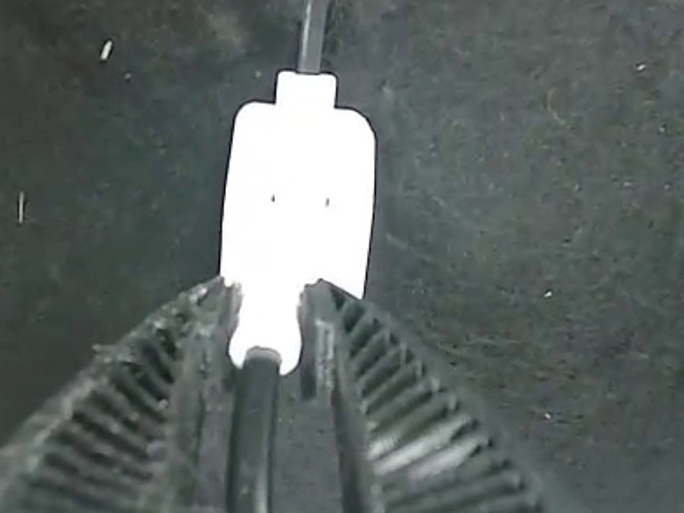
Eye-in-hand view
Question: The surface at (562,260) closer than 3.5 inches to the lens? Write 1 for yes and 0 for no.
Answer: 0

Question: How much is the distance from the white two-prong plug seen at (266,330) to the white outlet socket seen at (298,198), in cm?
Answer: ~2.4 centimeters

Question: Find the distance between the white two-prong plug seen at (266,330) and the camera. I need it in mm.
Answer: 133 millimeters, roughly.

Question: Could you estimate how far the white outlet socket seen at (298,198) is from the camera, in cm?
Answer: Depth: 13.9 centimeters.

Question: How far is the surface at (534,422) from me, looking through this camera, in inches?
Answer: 7.6 inches, roughly.

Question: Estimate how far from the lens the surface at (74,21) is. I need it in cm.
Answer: The depth is 14.9 centimeters.

